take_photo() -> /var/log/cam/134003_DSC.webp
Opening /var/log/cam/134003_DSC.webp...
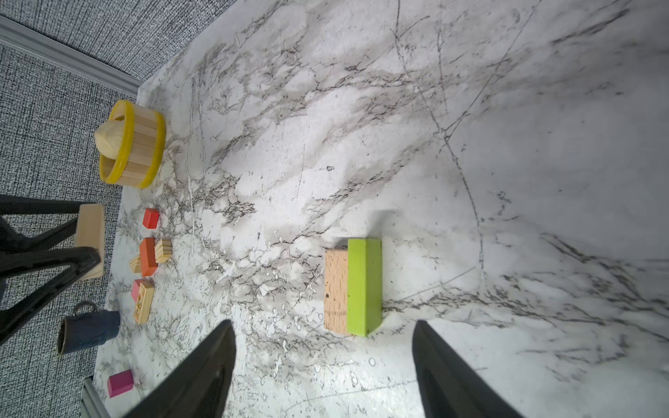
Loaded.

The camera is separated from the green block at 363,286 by 158 mm.
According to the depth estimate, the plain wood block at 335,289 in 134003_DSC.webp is 188 mm from the camera.
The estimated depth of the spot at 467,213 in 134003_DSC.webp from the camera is 154 mm.
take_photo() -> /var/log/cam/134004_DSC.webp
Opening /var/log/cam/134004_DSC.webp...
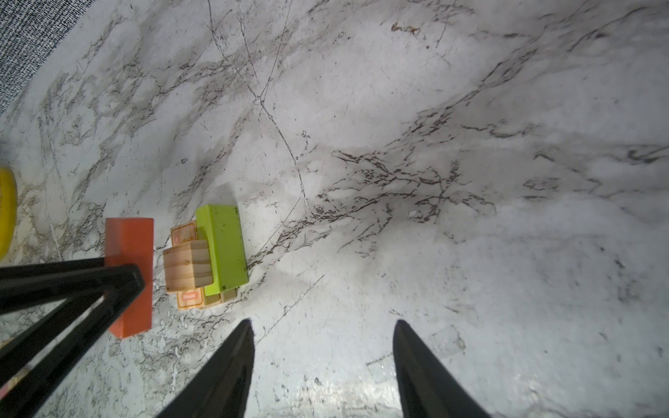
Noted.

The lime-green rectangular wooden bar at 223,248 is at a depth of 173 mm.
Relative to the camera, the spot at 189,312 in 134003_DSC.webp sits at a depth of 338 mm.
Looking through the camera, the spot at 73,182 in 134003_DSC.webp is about 589 mm away.
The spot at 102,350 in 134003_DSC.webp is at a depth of 540 mm.
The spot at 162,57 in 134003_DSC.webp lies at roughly 573 mm from the camera.
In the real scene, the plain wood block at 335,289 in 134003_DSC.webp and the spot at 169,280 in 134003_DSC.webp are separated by 336 mm, point to point.
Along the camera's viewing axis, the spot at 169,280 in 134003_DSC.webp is 387 mm out.
